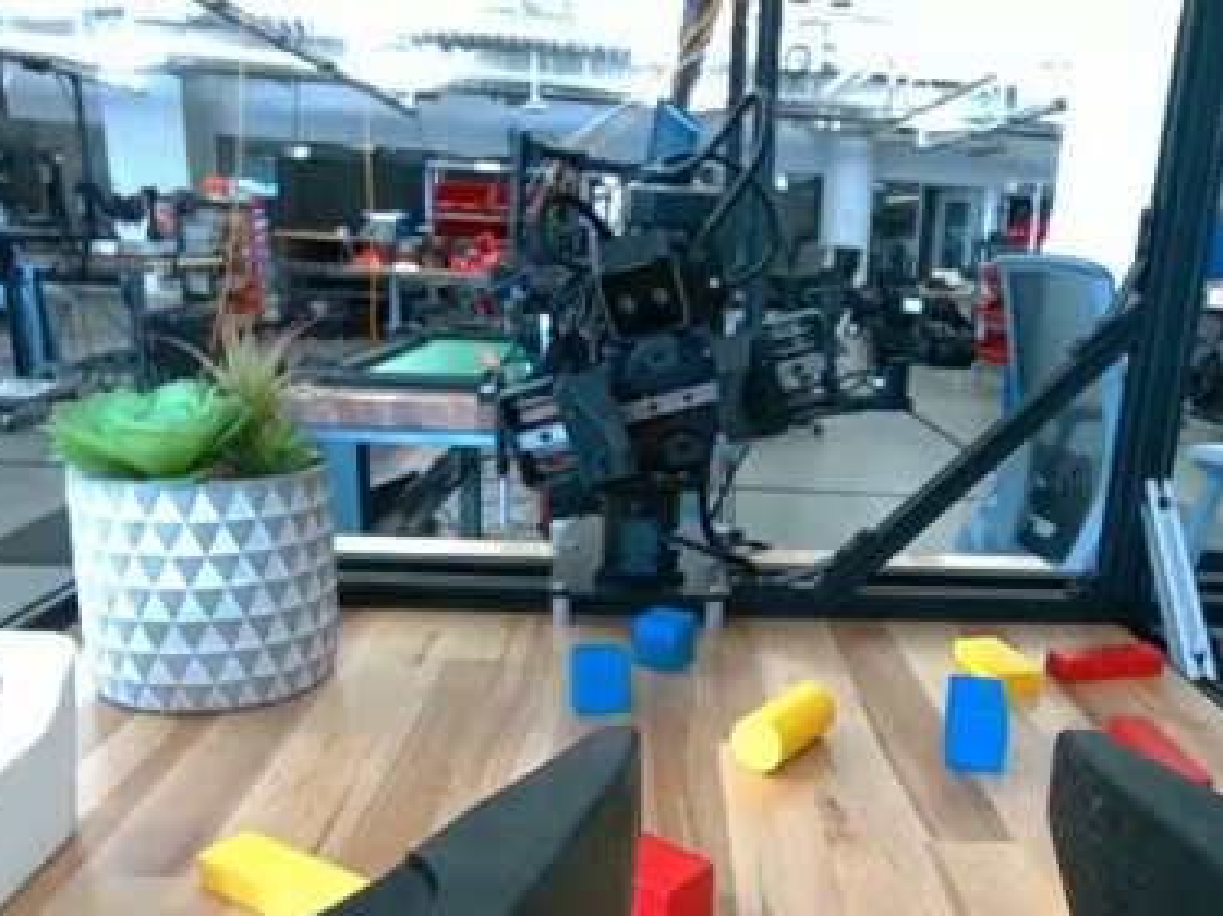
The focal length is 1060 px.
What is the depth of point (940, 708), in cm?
64.2
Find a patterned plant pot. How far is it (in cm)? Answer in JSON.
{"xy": [197, 554], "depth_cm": 54.3}
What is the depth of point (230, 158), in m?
4.50
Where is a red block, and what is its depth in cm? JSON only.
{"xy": [671, 901], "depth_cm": 39.4}
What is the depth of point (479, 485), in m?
2.79
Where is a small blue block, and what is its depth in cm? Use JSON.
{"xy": [976, 708], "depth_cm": 57.1}
